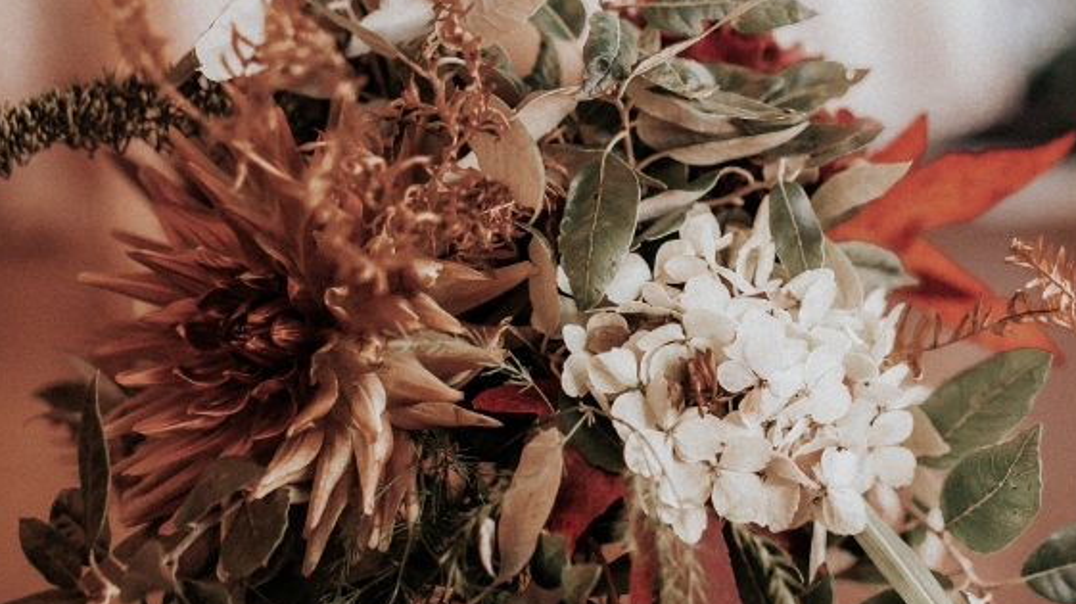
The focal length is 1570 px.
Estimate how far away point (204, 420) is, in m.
0.629
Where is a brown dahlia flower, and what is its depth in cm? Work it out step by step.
Pixel: (286, 334)
Edge pixels: (263, 123), (309, 568)
Span in the image = sqrt((309 - 263)^2 + (568 - 123)^2) = 447 px
Real span ≈ 17.9 cm
Distance from the camera = focal length * real span / span in the image = 1570 * 17.9 / 447 = 62.9 cm
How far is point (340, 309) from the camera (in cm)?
60.4
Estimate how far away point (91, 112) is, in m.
0.693
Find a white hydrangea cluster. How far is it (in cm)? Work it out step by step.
Pixel: (747, 384)
Edge pixels: (608, 303), (912, 476)
Span in the image = sqrt((912 - 608)^2 + (476 - 303)^2) = 350 px
Real span ≈ 14.1 cm
Distance from the camera = focal length * real span / span in the image = 1570 * 14.1 / 350 = 63.2 cm
